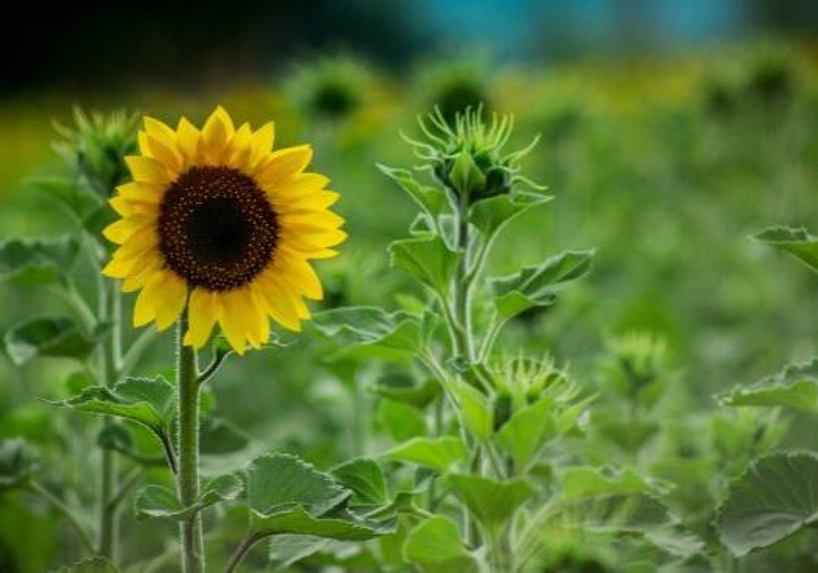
Actual length of the green bud cluster at (471,155), please.
Answer:
0.3 ft.
how wide is the pollen disc florets, more than 0.1 ft?
(1) No
(2) Yes
Answer:
(2) Yes
Confirm or deny: the sunflower is wider than 1 ft.
(1) No
(2) Yes
Answer:
(1) No
